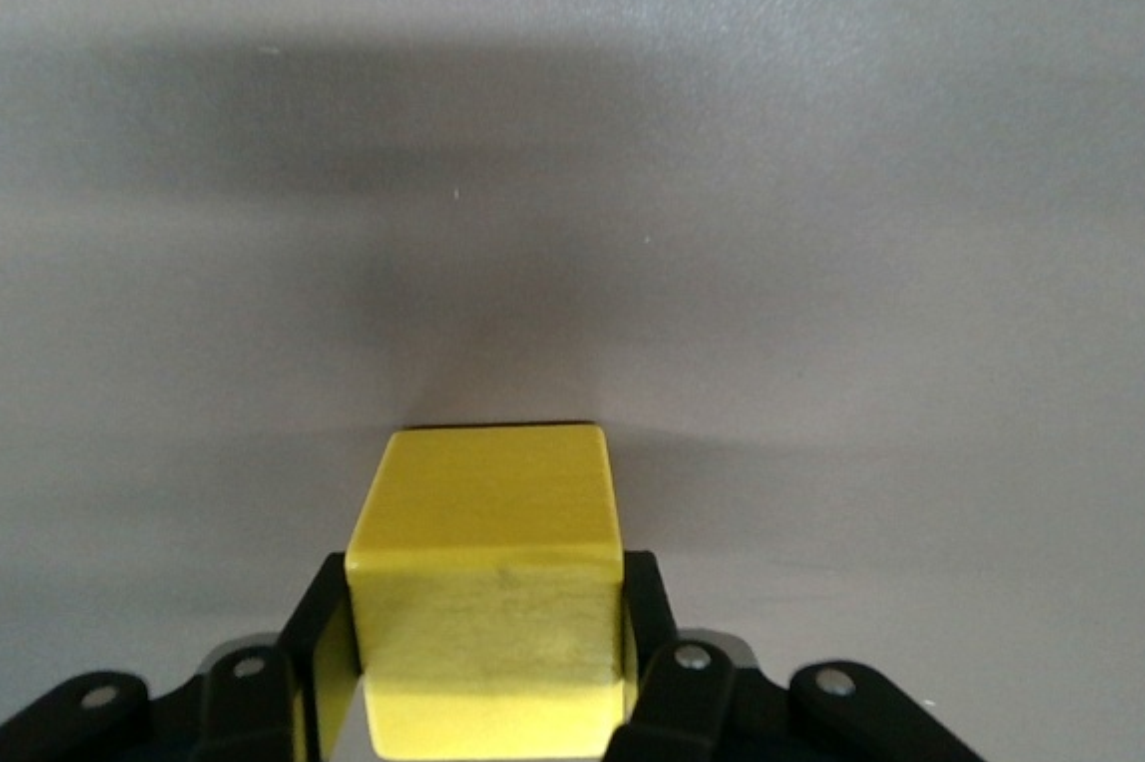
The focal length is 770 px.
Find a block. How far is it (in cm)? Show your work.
Pixel: (487, 615)
Edge pixels: (351, 609), (623, 580)
Apparent span = √((623 − 351)² + (609 − 580)²) = 274 px
True span ≈ 4.8 cm
Depth = focal length × true span / apparent span = 770 × 4.8 / 274 = 13.5 cm
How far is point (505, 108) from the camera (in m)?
0.16
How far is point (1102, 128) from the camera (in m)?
0.16
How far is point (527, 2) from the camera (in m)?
0.15
